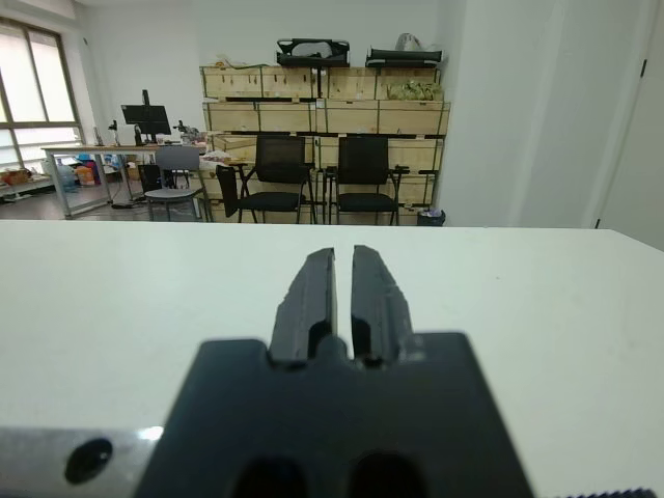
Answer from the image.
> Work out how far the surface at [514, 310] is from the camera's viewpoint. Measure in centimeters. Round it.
Approximately 34 cm.
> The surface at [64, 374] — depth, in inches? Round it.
That's 9 in.
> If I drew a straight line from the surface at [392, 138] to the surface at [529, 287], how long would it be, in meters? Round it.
Just about 2.41 m.
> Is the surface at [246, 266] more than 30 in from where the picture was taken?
No
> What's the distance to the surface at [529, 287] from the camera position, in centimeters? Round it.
The camera is 39 cm from the surface at [529, 287].
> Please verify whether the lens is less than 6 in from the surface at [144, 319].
No
